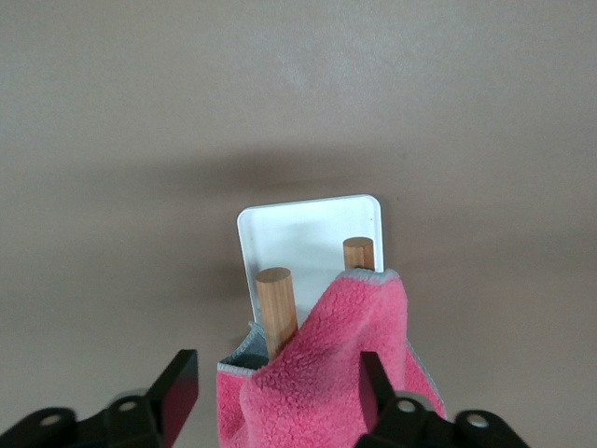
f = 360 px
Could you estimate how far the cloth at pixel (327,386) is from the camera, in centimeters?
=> 15.4
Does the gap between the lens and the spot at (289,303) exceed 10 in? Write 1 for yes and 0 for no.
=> 0
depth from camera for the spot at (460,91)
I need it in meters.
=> 0.245
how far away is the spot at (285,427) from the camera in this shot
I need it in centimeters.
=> 15.4
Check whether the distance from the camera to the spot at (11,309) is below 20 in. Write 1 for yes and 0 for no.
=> 1
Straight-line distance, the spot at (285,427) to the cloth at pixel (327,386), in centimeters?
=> 2.5
